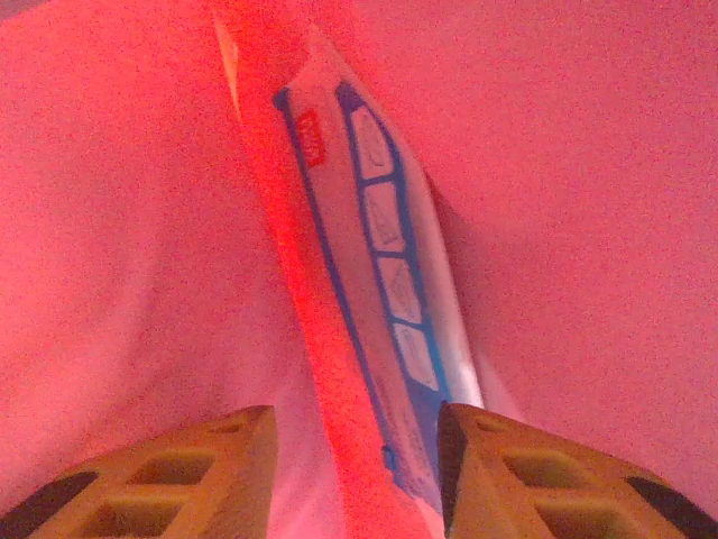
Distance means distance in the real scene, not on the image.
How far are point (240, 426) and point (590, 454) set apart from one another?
0.060 metres

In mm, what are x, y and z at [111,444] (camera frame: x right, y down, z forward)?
(-41, 29, 71)

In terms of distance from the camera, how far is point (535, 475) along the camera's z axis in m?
0.074

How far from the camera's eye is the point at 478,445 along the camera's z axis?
2.87 inches

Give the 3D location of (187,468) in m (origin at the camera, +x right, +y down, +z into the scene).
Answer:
(-0.029, 0.034, 0.073)

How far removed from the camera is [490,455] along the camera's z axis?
7.0 cm

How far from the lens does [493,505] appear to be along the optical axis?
0.061 metres

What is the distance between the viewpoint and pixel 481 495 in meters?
0.066

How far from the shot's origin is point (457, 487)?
80 mm

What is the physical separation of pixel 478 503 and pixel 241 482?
37 millimetres

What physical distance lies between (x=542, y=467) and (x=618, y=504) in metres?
0.016

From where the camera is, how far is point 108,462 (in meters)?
0.067

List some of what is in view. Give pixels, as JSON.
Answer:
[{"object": "blue-and-white packet", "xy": [387, 258]}]

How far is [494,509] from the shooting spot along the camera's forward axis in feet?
0.199
